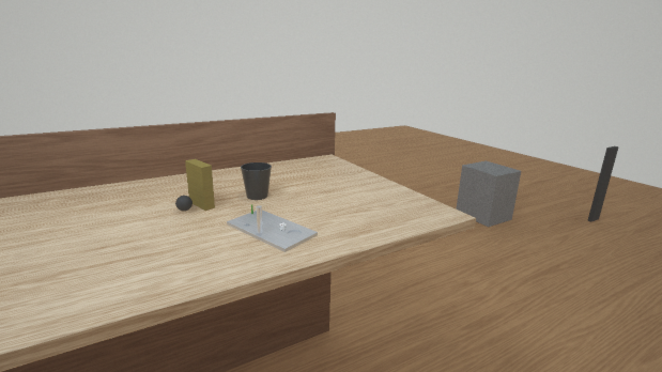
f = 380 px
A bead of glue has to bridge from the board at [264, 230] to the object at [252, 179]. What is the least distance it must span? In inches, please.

About 3.1 inches.

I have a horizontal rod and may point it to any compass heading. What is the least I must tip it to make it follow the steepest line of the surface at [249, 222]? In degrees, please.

About 1°.

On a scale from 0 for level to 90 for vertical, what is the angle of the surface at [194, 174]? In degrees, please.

About 90°.

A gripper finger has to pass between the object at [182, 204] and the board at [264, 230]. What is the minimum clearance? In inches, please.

About 5.0 inches.

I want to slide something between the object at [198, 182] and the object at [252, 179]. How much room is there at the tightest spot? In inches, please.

About 3.5 inches.

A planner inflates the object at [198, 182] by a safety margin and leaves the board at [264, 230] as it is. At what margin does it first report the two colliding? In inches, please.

About 4.0 inches.

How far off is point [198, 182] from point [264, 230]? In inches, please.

About 9.3 inches.

